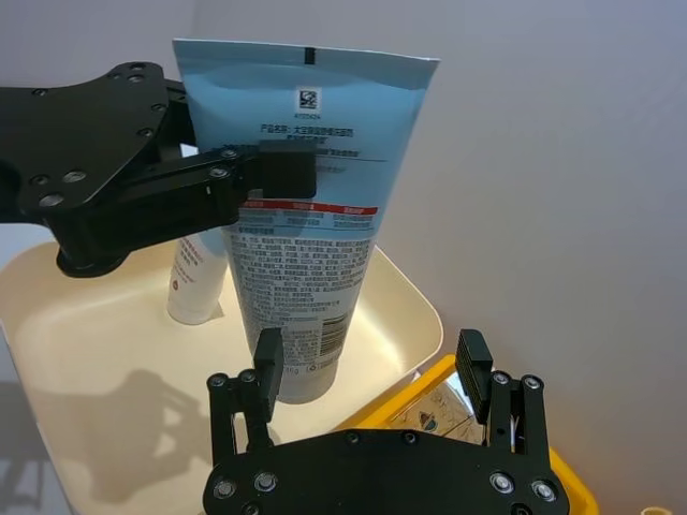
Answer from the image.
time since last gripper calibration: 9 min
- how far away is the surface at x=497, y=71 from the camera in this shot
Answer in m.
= 0.352
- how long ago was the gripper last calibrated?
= It was last calibrated 9 min ago.
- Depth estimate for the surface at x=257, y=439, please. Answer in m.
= 0.130
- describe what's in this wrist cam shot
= A black gripper at the left holds a blue and white squeeze tube over a cream tray with a smaller white tube in it, while another black gripper's jaws show at the bottom edge and a yellow-edged container sits behind them.
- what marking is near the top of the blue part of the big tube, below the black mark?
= a small square QR-style code
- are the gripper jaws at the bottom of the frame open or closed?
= They're open, with a wide gap between them.
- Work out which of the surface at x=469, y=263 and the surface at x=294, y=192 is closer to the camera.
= surface at x=294, y=192
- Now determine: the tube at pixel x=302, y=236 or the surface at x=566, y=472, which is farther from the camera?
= surface at x=566, y=472
